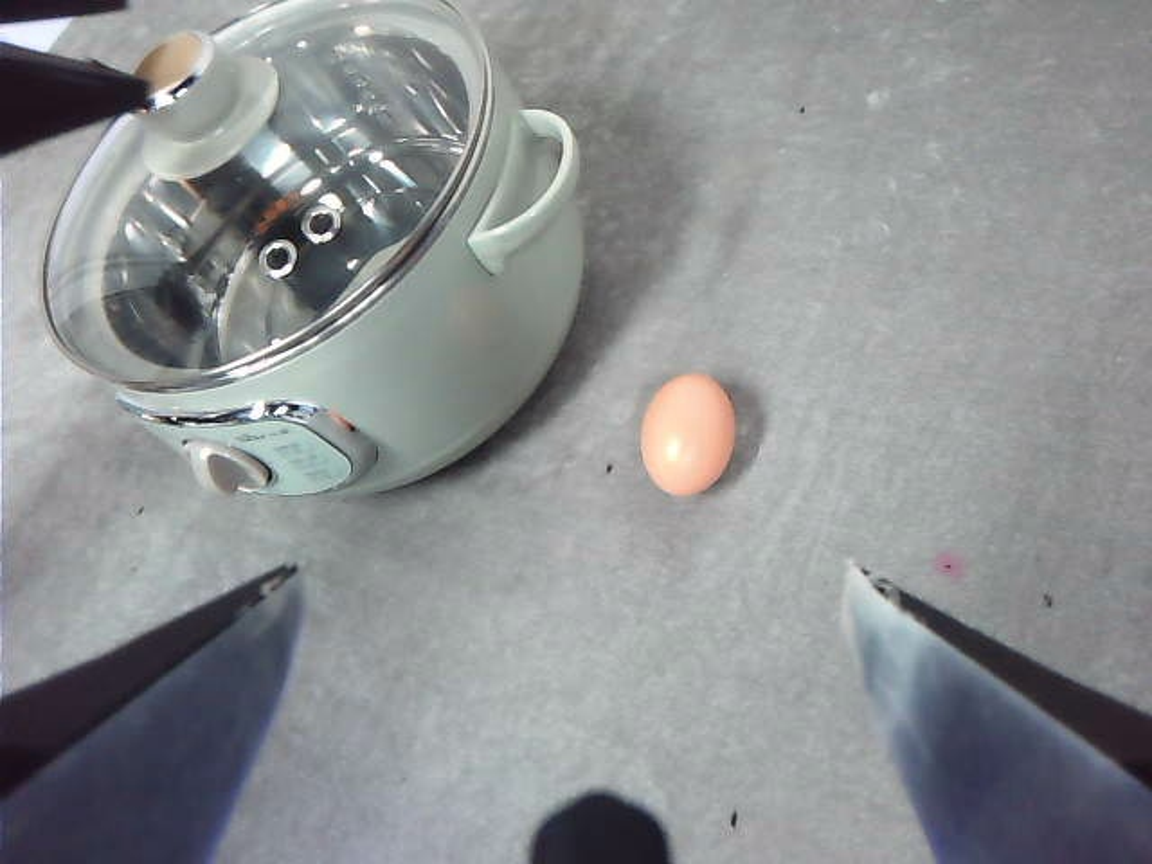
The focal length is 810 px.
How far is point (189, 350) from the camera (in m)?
0.414
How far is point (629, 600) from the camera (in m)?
0.368
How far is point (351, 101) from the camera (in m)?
0.414
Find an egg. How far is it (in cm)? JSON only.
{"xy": [688, 434], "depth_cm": 35.4}
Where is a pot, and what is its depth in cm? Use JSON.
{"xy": [434, 360], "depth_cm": 34.9}
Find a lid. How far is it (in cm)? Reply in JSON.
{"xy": [272, 200], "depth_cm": 44.7}
